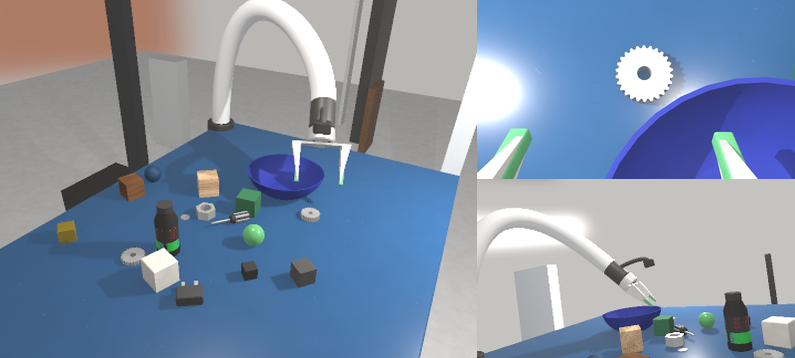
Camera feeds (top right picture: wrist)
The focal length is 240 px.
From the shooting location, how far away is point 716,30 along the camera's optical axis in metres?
0.192

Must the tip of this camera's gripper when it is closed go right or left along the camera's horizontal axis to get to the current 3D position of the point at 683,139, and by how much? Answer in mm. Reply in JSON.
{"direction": "right", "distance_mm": 39}

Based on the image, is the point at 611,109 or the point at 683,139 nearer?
the point at 683,139

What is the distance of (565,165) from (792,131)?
0.159m

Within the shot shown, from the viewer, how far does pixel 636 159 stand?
0.462 feet

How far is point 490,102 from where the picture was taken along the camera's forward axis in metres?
0.184

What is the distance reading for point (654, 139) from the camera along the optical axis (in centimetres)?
14.5

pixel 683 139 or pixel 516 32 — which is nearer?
pixel 683 139

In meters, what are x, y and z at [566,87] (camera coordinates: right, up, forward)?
(-0.054, 0.002, 0.186)

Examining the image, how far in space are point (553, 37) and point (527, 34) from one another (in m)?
0.021

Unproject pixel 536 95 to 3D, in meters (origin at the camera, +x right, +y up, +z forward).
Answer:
(-0.076, -0.005, 0.185)

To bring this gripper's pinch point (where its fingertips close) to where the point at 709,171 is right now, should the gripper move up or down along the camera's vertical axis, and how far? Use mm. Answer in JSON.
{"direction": "down", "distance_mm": 36}

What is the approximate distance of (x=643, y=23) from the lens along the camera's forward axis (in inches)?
7.61

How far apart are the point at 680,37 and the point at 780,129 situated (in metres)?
0.097

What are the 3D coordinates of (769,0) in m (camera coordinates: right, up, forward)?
(0.109, 0.073, 0.196)

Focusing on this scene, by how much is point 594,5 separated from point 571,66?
0.177 feet

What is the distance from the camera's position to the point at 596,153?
178mm

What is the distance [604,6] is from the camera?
196 millimetres

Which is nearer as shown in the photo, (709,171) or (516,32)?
(709,171)

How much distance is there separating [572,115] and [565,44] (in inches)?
2.24

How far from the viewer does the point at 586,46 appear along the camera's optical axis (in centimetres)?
19.1

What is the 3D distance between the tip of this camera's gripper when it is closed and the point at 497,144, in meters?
0.116

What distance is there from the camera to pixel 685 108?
0.139 metres

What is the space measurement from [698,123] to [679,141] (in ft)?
0.057

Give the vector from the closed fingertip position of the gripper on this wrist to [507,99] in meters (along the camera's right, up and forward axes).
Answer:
(-0.092, 0.015, 0.066)
